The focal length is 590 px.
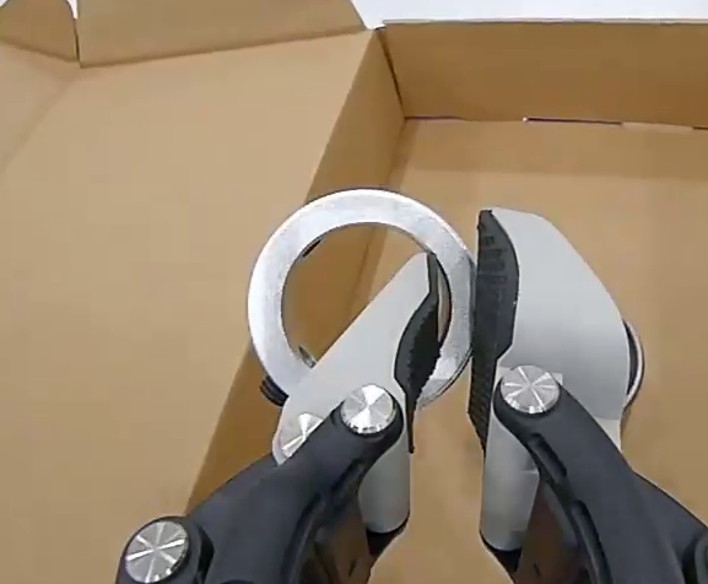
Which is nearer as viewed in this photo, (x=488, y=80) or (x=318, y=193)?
(x=318, y=193)

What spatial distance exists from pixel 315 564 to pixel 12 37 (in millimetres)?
436

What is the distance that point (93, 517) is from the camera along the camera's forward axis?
211 mm

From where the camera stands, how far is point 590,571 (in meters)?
0.067

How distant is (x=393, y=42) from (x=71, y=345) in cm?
20.8

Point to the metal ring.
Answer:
(362, 210)

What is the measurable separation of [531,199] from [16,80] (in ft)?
1.060

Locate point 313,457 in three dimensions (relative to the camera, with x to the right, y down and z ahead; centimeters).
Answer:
(-0.6, 2.3, 8.6)

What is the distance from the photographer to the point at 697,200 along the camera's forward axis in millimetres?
277

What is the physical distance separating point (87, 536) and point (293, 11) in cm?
25.9

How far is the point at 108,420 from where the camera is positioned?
9.11 inches

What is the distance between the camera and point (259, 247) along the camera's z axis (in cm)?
25.4

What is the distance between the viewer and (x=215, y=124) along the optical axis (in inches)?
12.35

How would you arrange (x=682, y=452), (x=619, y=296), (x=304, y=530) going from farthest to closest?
(x=619, y=296) → (x=682, y=452) → (x=304, y=530)

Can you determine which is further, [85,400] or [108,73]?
[108,73]

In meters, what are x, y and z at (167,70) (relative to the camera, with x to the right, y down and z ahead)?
(-0.111, -0.127, 0.363)

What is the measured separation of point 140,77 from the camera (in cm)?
36.9

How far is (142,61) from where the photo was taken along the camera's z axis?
38.0 cm
